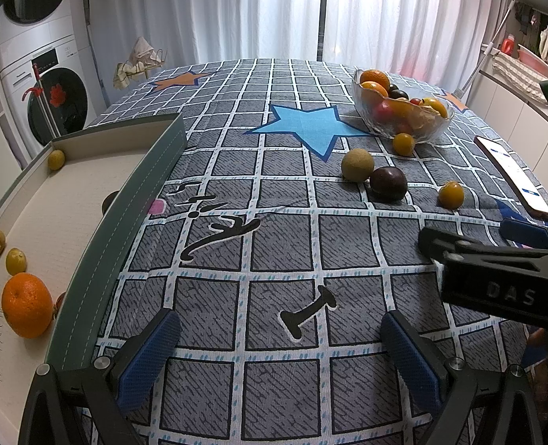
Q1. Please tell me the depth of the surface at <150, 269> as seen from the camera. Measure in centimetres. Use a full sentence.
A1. The surface at <150, 269> is at a depth of 12.8 centimetres.

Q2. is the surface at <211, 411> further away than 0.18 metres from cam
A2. Nope.

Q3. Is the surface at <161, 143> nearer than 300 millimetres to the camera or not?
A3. Yep.

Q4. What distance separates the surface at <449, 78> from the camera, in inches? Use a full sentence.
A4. In camera coordinates, the surface at <449, 78> has a depth of 47.8 inches.

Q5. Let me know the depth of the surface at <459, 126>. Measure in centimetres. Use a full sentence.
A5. In this image, the depth of the surface at <459, 126> is roughly 30.0 centimetres.

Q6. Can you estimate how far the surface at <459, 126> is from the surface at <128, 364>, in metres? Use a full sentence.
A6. Going straight from the surface at <128, 364> to the surface at <459, 126> covers 0.479 metres.

